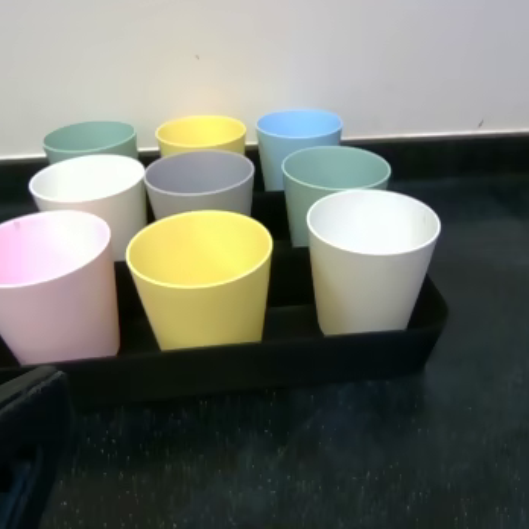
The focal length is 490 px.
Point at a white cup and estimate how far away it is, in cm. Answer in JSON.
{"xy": [374, 227], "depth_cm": 30.5}
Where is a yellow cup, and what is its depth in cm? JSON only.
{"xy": [199, 254], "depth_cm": 30.1}
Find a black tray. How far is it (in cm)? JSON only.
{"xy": [297, 356], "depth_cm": 26.9}
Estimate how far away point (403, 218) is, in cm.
29.6
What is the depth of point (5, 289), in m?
0.230
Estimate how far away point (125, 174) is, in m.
0.349
